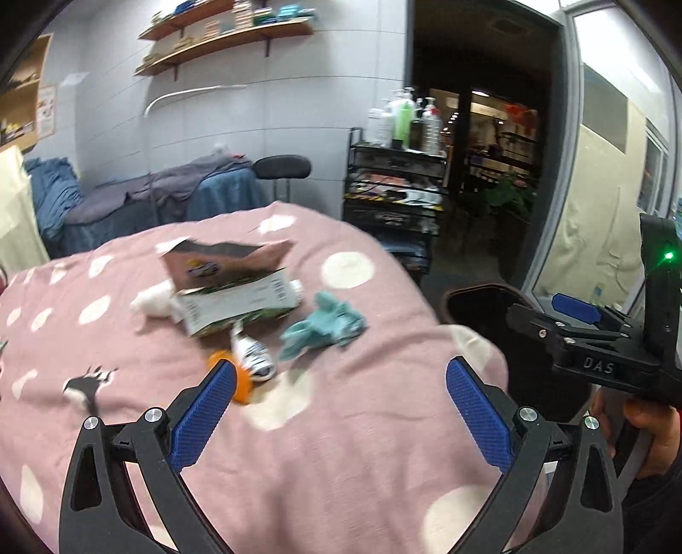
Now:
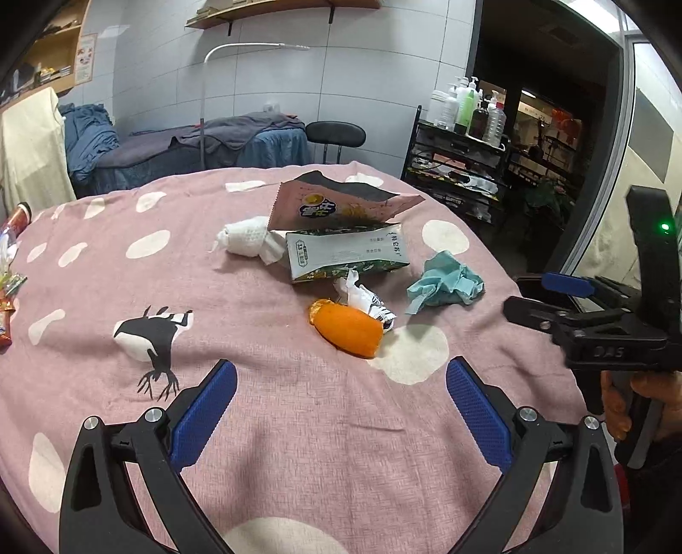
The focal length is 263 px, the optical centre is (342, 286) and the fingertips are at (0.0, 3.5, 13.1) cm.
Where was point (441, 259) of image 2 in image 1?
[319, 301]
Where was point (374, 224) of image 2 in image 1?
[259, 274]
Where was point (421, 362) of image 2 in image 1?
[287, 408]
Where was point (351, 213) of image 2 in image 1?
[234, 268]
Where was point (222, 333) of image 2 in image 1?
[128, 388]
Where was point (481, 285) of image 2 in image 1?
[358, 322]
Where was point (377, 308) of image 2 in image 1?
[251, 358]
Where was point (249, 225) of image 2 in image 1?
[155, 290]
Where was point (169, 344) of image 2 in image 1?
[93, 397]
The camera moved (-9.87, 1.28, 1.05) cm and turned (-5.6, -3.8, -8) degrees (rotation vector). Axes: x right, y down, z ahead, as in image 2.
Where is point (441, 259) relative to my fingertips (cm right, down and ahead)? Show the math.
Same point in image 1: (319, 301)
Lens distortion: small
With the camera's turn undone = (319, 301) rotated by (5.6, 3.8, 8) degrees = (336, 273)
Parallax in x = 336 − 441 = -105 px
Pixels from centre = 336 − 342 = -6 px
Depth = (focal length × move right − pixels from centre × move ahead) ÷ parallax = (263 × (-9.87) − (-6) × 1.05) ÷ (-105) = (-2595.81 − (-6.3)) ÷ (-105) = -2589.51 ÷ (-105) = 24.7 cm
Right of the camera ≈ 9.8 cm
Down from the camera ≈ -2.7 cm
From the fingertips = (right, down, depth) − fingertips = (9.8, -2.7, 24.7) − (0.0, 3.5, 13.1) = (9.8, -6.2, 11.6) cm
Would the fingertips close on that exact spot? no
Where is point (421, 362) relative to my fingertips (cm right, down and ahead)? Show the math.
Same point in image 1: (287, 408)
Lens distortion: too large to triangulate
Depth ≈ 17.7 cm
Right of the camera ≈ 5.7 cm
Down from the camera ≈ 5.5 cm
From the fingertips = (right, down, depth) − fingertips = (5.7, 5.5, 17.7) − (0.0, 3.5, 13.1) = (5.7, 2.0, 4.6) cm
Would the fingertips close on that exact spot? no
